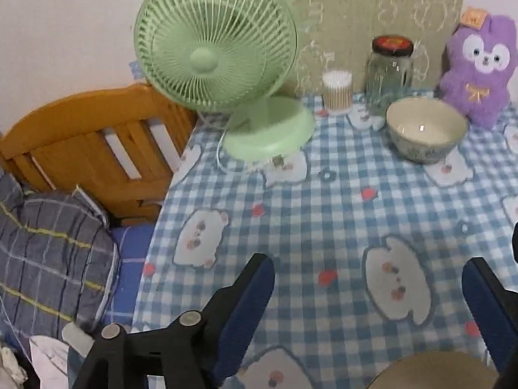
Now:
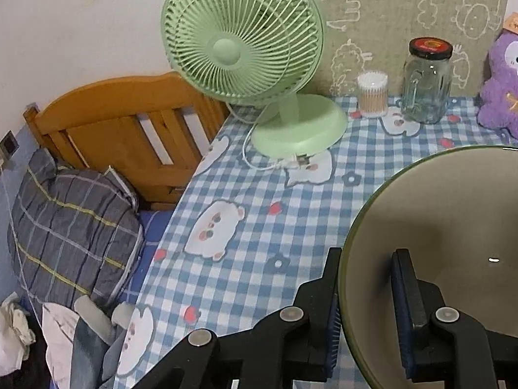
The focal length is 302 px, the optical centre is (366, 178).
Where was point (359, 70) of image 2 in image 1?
[323, 70]
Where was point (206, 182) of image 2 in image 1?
[184, 192]
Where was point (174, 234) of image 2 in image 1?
[160, 247]
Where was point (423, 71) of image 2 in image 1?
[386, 68]
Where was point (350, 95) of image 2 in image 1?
[315, 94]
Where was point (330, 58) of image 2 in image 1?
[294, 60]
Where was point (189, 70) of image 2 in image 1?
[165, 81]
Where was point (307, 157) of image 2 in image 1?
[281, 158]
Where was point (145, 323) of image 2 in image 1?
hidden
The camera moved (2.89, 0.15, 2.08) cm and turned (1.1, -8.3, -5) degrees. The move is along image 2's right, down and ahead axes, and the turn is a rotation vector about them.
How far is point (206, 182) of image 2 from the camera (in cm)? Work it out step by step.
Same point in image 1: (184, 192)
Lens distortion: too large to triangulate
Estimated depth ≈ 43.5 cm
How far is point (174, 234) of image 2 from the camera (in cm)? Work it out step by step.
Same point in image 1: (160, 247)
Lens distortion: too large to triangulate
Estimated depth ≈ 36.7 cm
